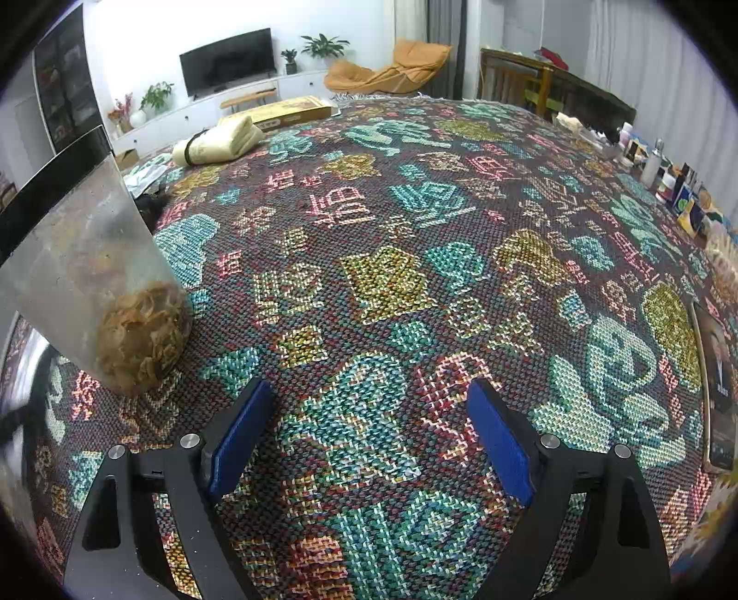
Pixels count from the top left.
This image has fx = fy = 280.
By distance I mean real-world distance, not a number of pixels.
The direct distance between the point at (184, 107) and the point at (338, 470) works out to 305.7 cm.
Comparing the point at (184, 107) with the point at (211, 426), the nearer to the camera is the point at (211, 426).
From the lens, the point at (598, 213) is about 20.7 cm away.
